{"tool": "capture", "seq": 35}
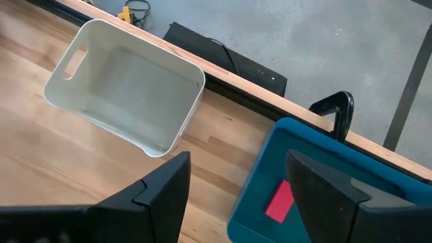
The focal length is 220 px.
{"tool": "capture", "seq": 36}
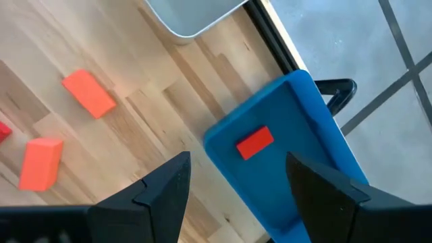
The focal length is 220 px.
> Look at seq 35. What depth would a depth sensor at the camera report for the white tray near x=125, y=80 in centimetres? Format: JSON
{"estimate_cm": 37.9}
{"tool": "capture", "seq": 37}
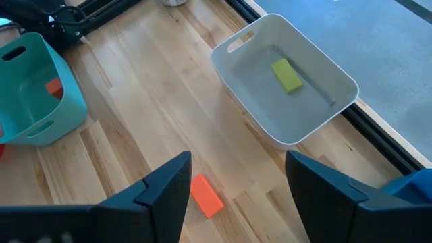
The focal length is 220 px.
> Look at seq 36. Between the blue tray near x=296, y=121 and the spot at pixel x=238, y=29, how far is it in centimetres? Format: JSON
{"estimate_cm": 19.0}
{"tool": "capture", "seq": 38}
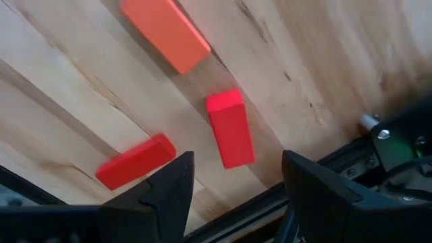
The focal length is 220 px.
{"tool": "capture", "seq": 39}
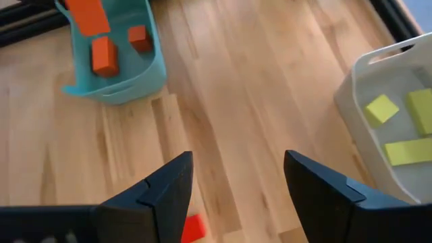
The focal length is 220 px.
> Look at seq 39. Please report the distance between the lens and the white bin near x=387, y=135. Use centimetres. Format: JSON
{"estimate_cm": 30.9}
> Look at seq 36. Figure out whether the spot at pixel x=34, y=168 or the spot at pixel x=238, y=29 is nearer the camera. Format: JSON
{"estimate": "spot at pixel x=34, y=168"}
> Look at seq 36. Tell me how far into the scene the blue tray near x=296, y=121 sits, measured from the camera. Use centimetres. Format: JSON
{"estimate_cm": 39.6}
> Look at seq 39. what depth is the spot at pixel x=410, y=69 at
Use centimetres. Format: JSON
{"estimate_cm": 32.4}
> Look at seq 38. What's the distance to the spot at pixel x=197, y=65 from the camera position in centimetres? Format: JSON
{"estimate_cm": 18.2}
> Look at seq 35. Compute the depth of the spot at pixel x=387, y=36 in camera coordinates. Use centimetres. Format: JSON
{"estimate_cm": 134.3}
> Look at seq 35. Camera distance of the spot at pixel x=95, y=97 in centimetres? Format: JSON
{"estimate_cm": 37.5}
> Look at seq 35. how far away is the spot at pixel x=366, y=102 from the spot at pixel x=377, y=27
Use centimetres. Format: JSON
{"estimate_cm": 49.7}
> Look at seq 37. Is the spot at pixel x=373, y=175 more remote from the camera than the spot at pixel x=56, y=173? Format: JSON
{"estimate": false}
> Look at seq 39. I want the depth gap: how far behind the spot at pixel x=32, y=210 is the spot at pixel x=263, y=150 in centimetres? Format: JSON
{"estimate_cm": 29.1}
